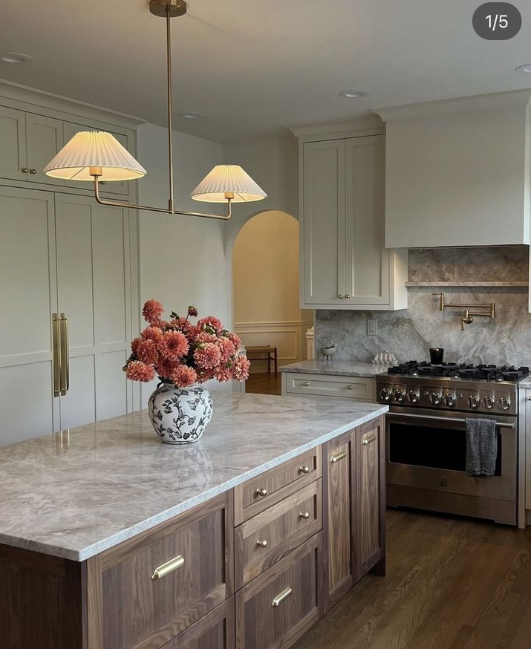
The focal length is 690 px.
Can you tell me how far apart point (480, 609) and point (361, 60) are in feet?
9.16

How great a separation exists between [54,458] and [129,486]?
1.59 ft

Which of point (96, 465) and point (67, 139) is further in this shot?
point (67, 139)

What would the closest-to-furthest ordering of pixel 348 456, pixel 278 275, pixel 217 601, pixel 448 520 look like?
pixel 217 601
pixel 348 456
pixel 448 520
pixel 278 275

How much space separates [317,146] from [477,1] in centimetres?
243

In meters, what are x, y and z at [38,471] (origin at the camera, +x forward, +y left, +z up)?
(2.36, 0.77, -0.50)

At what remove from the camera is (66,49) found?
3408 mm

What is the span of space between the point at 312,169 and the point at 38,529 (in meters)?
3.95

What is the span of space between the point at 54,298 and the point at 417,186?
2.51 m

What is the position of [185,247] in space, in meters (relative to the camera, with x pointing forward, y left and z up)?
(5.51, 0.64, 0.61)

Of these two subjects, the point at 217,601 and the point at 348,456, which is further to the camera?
the point at 348,456

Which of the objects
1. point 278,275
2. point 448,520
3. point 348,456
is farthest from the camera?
point 278,275

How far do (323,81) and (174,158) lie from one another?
1750 millimetres

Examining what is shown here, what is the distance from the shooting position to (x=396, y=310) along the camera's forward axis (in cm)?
508

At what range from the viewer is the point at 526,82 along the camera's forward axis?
13.2ft

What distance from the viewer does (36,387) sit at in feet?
14.2

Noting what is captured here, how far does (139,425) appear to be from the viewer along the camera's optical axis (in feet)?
10.2

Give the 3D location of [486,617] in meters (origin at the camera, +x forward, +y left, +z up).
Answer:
(3.18, -1.02, -1.35)

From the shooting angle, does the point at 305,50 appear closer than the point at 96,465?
No

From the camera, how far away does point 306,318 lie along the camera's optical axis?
10700mm

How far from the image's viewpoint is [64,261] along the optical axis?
14.7 feet

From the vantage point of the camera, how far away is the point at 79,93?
165 inches

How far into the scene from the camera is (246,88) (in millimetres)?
4142
